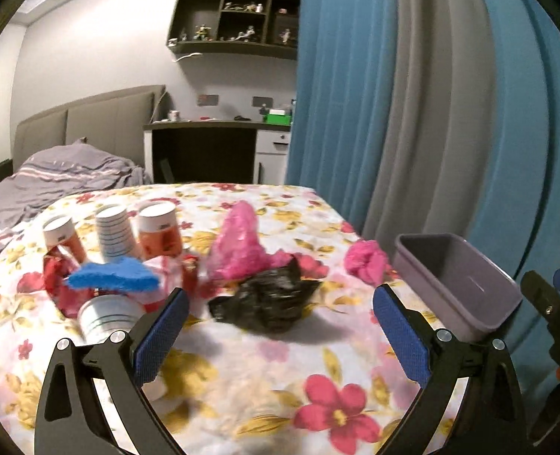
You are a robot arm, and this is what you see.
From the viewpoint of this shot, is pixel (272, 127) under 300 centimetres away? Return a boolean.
true
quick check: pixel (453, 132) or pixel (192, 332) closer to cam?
pixel (192, 332)
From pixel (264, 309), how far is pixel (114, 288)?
approximately 12.9 centimetres
